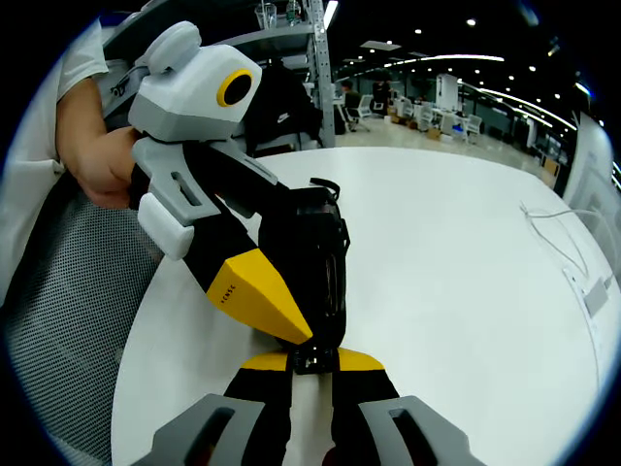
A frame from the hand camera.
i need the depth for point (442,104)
roughly 305.0 centimetres
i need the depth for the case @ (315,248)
roughly 9.9 centimetres
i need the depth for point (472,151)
roughly 242.2 centimetres
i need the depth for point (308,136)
roughly 84.4 centimetres
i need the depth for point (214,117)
roughly 8.9 centimetres
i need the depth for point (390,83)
roughly 354.5 centimetres
